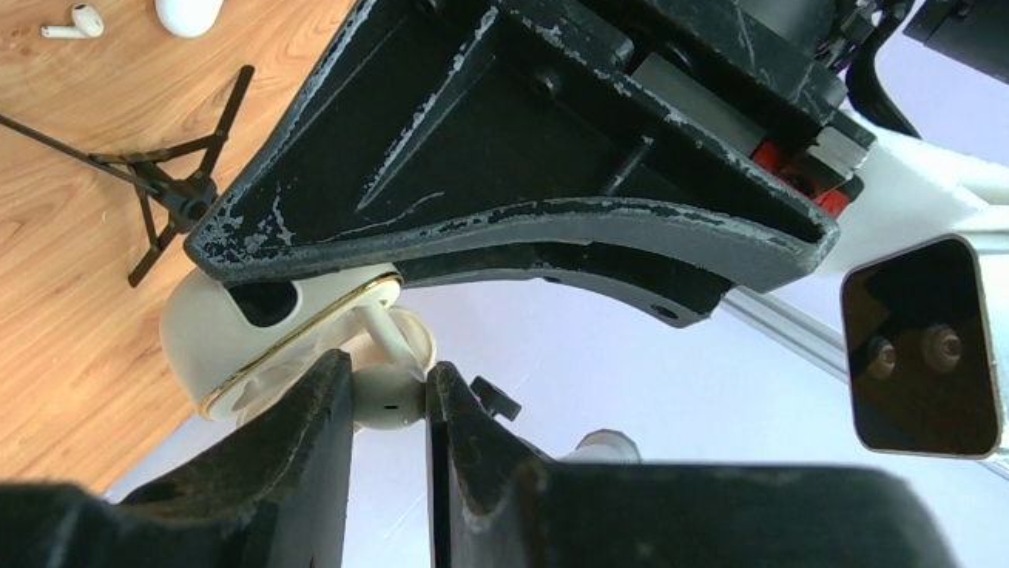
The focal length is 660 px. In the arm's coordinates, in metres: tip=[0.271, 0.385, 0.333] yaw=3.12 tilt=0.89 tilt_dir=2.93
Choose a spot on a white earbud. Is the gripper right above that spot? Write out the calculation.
White earbud: at (87, 20)
Spot straight below the gripper: (388, 373)
Gap right in the picture: about 0.086 m (measured parallel to the ground, though from here the point appears left of the landing spot)
Gap up in the picture: about -0.095 m (measured parallel to the ground, though from here the point appears above the landing spot)
Picture right, in the arm's axes = (cos(yaw), sin(yaw)) = (cos(3.12), sin(3.12)) = (-1.000, 0.022)
Picture up, in the arm's axes = (-sin(yaw), cos(yaw)) = (-0.022, -1.000)
Move = gap right * picture right + gap up * picture up = 0.086 * (-1.000, 0.022) + (-0.095) * (-0.022, -1.000) = (-0.084, 0.097) m
New position = tip + move = (0.271, 0.385) + (-0.084, 0.097) = (0.187, 0.482) m
Length of the move = sqrt((-0.084)^2 + 0.097^2) = 0.128 m
Lined up (within 0.02 m)? 0.128 >= 0.02, so no
